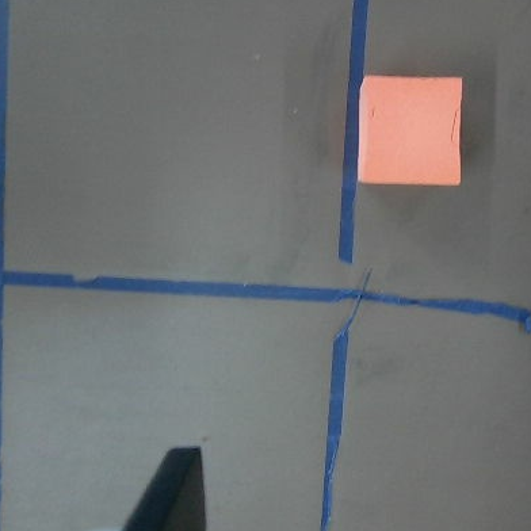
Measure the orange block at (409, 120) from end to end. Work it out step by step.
Physical size ~ 6.2 cm
Endpoints: (408, 183), (411, 77)
Apparent size = sqrt((411 - 408)**2 + (183 - 77)**2) = 106 px
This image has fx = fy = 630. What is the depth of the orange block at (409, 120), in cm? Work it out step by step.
Distance = focal length * physical size / apparent size = 630 * 6.2 / 106 = 36.8 cm
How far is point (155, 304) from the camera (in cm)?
44.5
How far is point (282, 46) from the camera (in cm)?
42.8
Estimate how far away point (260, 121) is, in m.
0.43
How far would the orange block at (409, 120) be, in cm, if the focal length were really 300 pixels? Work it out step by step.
Distance = focal length * physical size / apparent size = 300 * 6.2 / 106 = 17.5 cm
